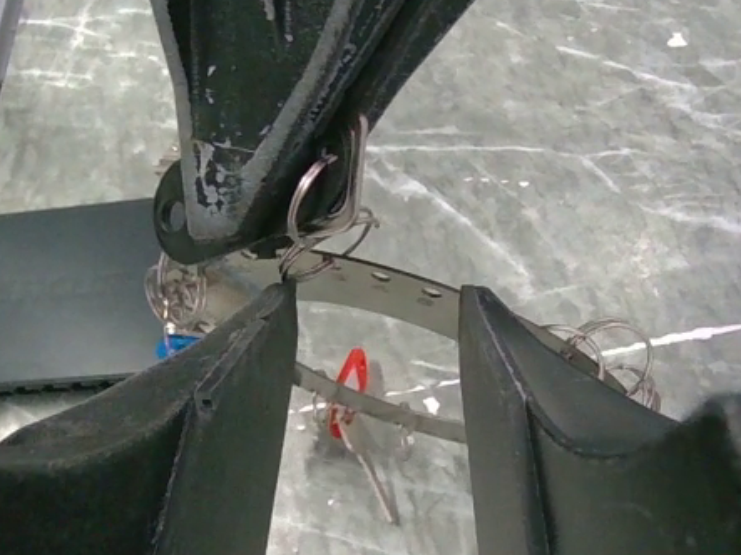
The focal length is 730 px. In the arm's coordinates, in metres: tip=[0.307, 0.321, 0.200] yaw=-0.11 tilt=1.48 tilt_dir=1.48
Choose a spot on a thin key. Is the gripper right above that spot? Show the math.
Thin key: at (355, 432)
Spot straight below the gripper: (450, 512)
Offset right in the picture ≈ -0.042 m
Offset up in the picture ≈ 0.036 m
Picture right, in the arm's axes = (cos(yaw), sin(yaw)) = (cos(-0.11), sin(-0.11)) = (0.994, -0.110)
Picture up, in the arm's axes = (-sin(yaw), cos(yaw)) = (0.110, 0.994)
Move = offset right * picture right + offset up * picture up = -0.042 * (0.994, -0.110) + 0.036 * (0.110, 0.994) = (-0.038, 0.040) m
New position = tip + move = (0.307, 0.321) + (-0.038, 0.040) = (0.269, 0.361) m
Length of the move = sqrt((-0.038)^2 + 0.040^2) = 0.055 m
Lined up (within 0.02 m)? 0.055 >= 0.02, so no
